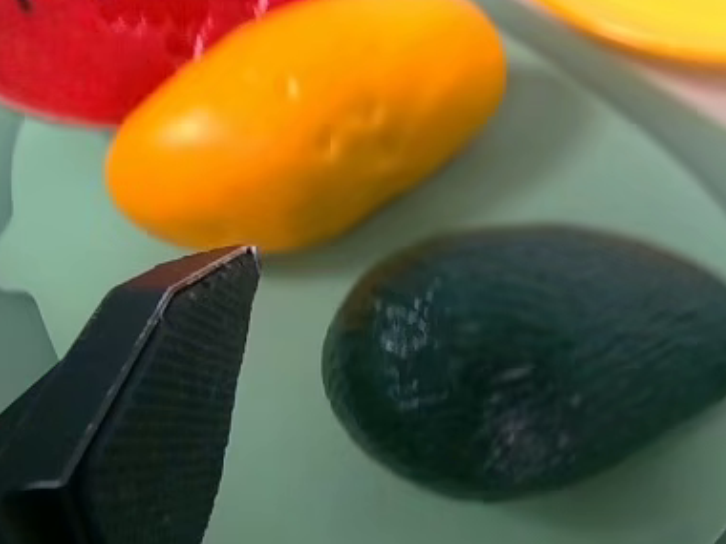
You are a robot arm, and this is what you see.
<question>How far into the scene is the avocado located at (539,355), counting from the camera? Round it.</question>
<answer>Relative to the camera, the avocado located at (539,355) sits at a depth of 5 inches.</answer>
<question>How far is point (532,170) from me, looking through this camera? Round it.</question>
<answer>From the lens, point (532,170) is about 9 inches away.</answer>
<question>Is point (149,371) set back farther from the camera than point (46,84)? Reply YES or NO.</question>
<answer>NO.</answer>
